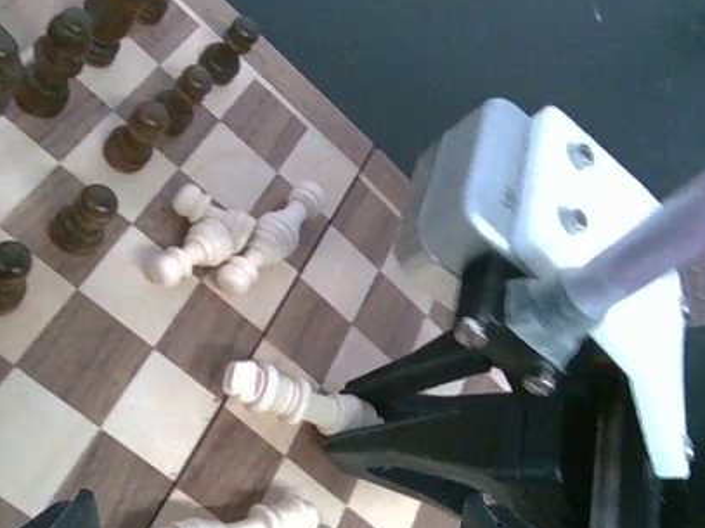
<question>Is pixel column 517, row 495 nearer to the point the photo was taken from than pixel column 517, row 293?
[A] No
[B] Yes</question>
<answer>A</answer>
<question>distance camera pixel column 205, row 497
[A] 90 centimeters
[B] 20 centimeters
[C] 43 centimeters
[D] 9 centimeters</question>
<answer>B</answer>
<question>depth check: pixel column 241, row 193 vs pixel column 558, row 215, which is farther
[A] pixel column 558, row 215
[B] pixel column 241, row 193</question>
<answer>B</answer>
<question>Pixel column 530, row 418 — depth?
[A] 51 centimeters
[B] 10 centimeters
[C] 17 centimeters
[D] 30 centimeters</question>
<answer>C</answer>
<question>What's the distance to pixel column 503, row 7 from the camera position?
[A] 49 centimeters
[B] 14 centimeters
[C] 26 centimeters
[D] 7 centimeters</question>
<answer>A</answer>
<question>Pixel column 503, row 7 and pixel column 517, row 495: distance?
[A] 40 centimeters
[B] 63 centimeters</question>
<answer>A</answer>
